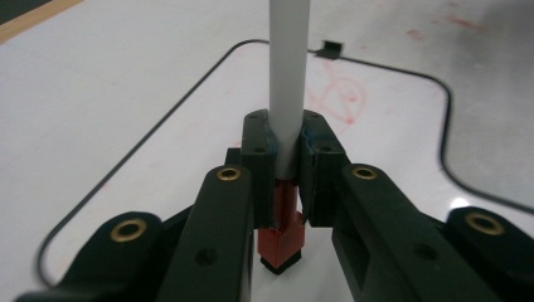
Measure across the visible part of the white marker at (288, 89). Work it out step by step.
Actual size ≈ 1.1 cm
Edges: (270, 89), (302, 89)
Size in the image = 302 − 270 = 32 px
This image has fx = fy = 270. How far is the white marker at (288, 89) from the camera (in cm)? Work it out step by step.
Distance = focal length × actual size / size in the image = 270 × 1.1 / 32 = 9.3 cm
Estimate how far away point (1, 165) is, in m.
0.166
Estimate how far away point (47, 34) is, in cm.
26.7
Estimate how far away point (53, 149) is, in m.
0.172
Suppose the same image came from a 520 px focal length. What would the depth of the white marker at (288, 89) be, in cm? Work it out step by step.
Distance = focal length × actual size / size in the image = 520 × 1.1 / 32 = 17.9 cm
